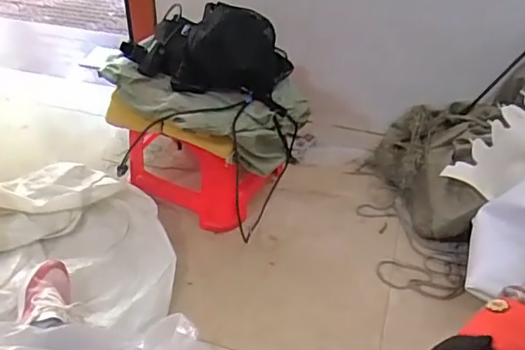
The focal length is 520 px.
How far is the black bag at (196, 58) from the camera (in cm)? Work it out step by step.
Opposite edges: (120, 47), (293, 67)
Real span: about 34.6 cm
Apparent span = sqrt((293 - 120)^2 + (67 - 47)^2) = 174 px
Distance from the camera = focal length * real span / apparent span = 520 * 34.6 / 174 = 103.4 cm
